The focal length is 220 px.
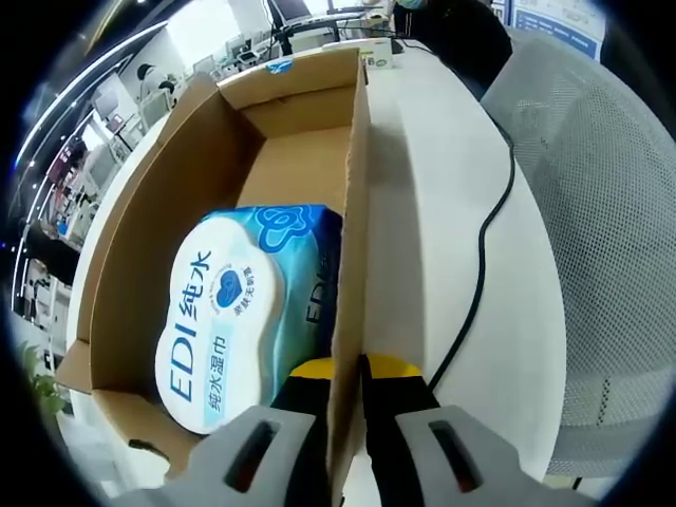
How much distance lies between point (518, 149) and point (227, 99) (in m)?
0.310

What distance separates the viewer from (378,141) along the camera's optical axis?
0.192 metres

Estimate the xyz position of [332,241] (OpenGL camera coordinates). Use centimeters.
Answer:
(-0.9, 0.8, -11.1)

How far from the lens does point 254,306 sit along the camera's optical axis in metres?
0.078

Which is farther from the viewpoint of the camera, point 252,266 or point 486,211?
point 486,211

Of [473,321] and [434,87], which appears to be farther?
[434,87]

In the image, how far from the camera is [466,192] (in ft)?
0.506

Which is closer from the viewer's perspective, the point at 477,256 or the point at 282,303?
the point at 282,303

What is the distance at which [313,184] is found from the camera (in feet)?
0.585

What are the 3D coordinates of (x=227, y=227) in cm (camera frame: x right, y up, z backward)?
(-5.9, 1.4, -9.6)

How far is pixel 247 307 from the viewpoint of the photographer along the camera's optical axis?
78 millimetres

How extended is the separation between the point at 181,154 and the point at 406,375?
8.44 inches

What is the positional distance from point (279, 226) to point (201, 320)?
0.057 m

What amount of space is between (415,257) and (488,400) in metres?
0.106

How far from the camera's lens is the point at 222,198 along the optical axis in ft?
0.602

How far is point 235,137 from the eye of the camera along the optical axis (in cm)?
18.9

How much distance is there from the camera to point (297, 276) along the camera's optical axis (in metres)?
0.090

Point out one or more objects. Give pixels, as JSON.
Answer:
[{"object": "thin black cable", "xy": [481, 264]}]
